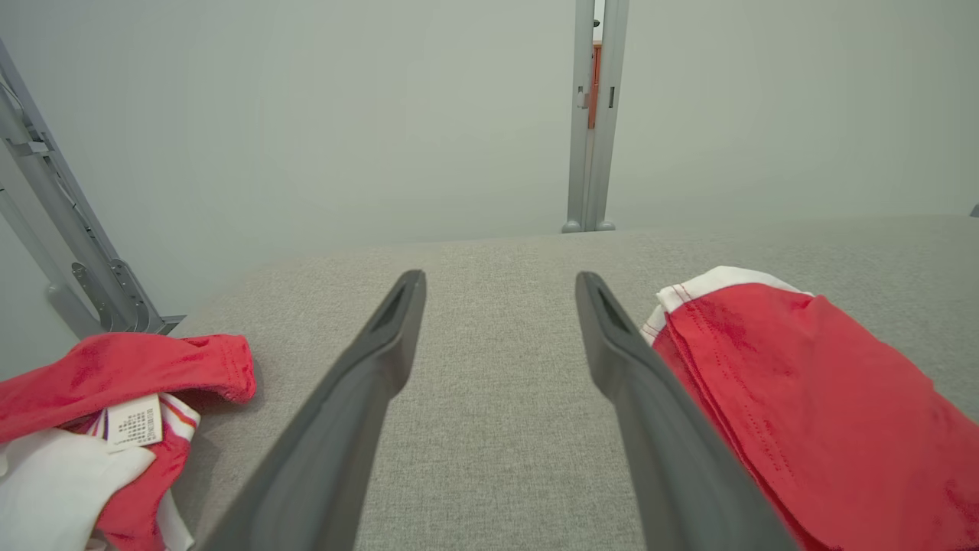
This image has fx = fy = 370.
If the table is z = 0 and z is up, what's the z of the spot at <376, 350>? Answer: 16.0cm.
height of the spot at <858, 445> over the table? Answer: 3.6cm.
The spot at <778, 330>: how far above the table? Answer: 6.7cm.
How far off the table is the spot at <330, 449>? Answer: 15.9cm.
